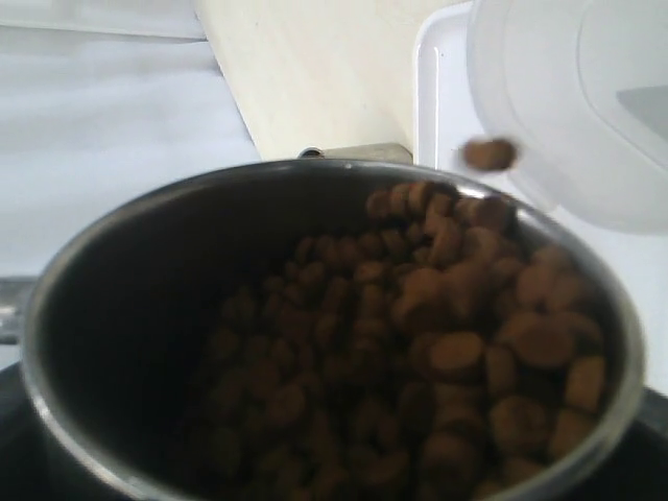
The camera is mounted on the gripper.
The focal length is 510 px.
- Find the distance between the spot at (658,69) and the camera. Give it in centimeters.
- It's 15.6 cm away.
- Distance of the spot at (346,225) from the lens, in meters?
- The depth is 0.123 m.
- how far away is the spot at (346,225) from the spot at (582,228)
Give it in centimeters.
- Roughly 22.3 cm.
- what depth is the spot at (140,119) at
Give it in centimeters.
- 65.9 cm, roughly.
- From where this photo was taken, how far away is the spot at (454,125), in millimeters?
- The camera is 369 mm from the spot at (454,125).
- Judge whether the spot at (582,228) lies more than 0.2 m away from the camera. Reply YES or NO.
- YES
